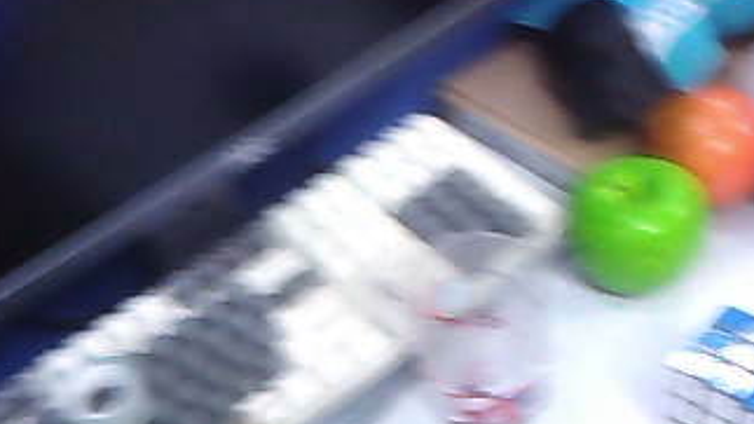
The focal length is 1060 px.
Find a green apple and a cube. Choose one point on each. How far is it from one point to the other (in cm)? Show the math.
Green apple: pixel (638, 212), depth ~ 61.9 cm
Cube: pixel (741, 380), depth ~ 53.0 cm
Difference across the image ~ 9.6 cm
Depth difference = 61.9 - 53.0 = 8.9 cm
Straight-line distance = sqrt(difference across the image**2 + depth difference**2) = sqrt(9.6**2 + 8.9**2) = 13.1 cm
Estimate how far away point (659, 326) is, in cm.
64.2
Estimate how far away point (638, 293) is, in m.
0.659
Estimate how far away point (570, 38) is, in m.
0.736
